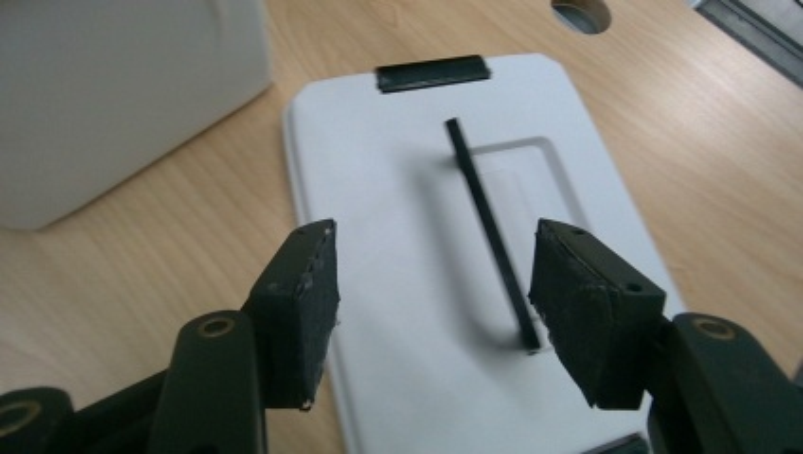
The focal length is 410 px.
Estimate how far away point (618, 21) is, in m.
0.319
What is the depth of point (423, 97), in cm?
23.4
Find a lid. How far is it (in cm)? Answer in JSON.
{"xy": [417, 246], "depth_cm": 20.0}
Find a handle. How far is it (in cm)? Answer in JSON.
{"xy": [487, 218], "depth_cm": 16.8}
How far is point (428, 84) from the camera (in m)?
0.238
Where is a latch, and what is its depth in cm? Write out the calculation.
Pixel: (432, 74)
Endpoints: (378, 80), (485, 67)
Apparent span = √((485 − 378)² + (80 − 67)²) = 108 px
Real span ≈ 6.6 cm
Depth = focal length × real span / apparent span = 410 × 6.6 / 108 = 25.1 cm
